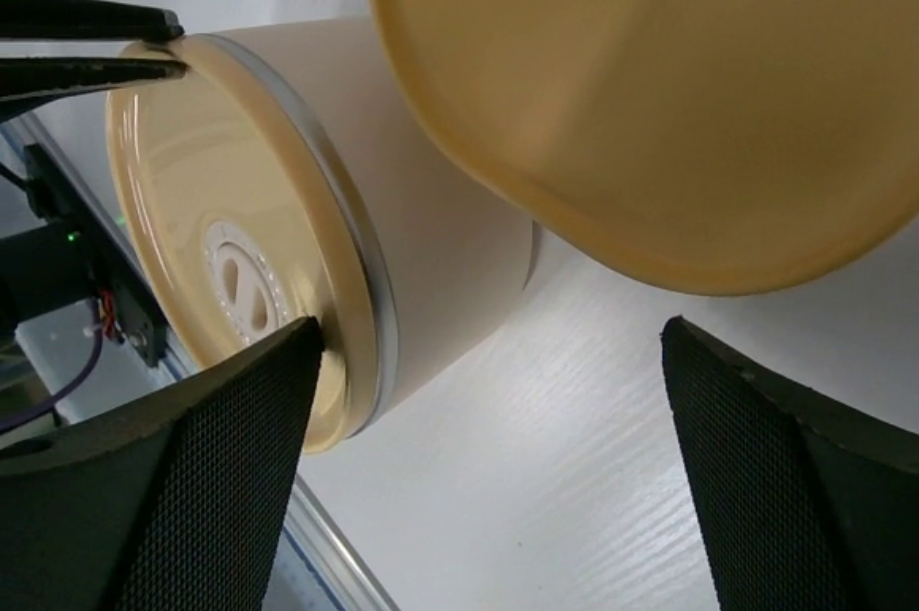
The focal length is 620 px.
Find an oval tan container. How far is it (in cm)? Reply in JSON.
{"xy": [282, 187], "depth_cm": 12.9}
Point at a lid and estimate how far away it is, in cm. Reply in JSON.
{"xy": [723, 65], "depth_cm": 8.4}
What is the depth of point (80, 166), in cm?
44.8
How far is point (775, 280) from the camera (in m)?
0.088
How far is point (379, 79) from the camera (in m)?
0.139
